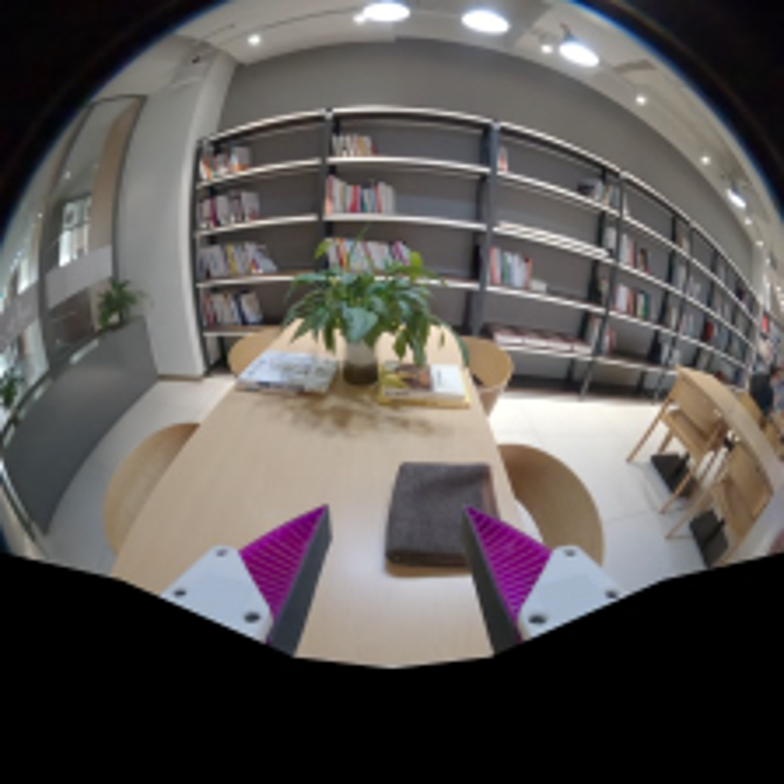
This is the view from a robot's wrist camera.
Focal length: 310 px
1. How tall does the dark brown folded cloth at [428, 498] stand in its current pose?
In this pose, the height of the dark brown folded cloth at [428, 498] is 5.4 cm.
